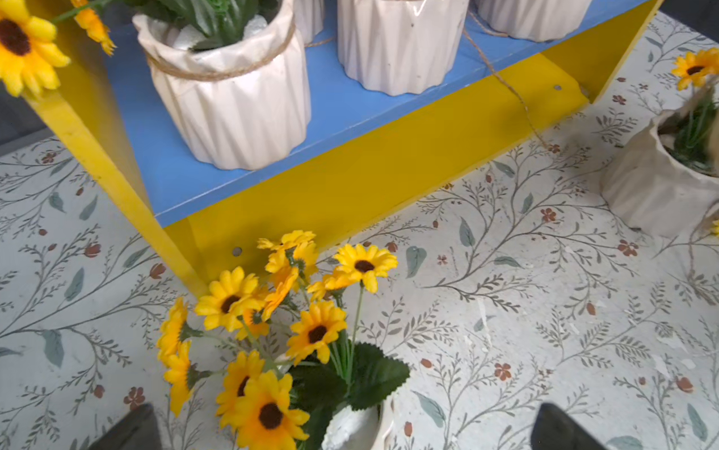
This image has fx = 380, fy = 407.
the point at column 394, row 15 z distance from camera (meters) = 0.230
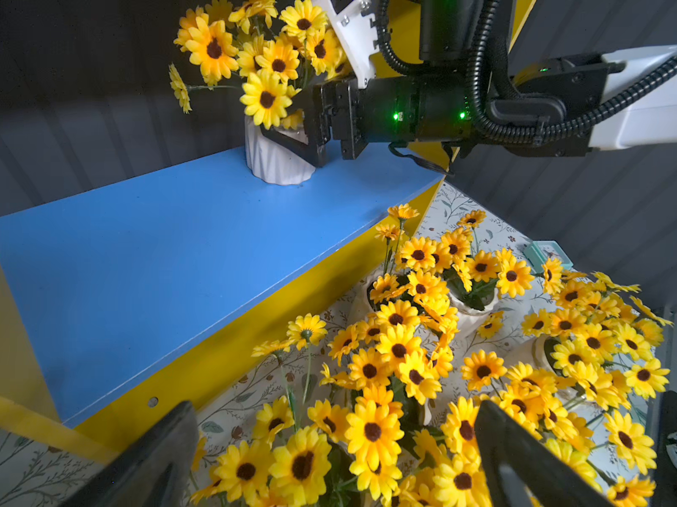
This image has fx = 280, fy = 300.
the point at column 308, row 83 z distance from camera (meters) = 0.273
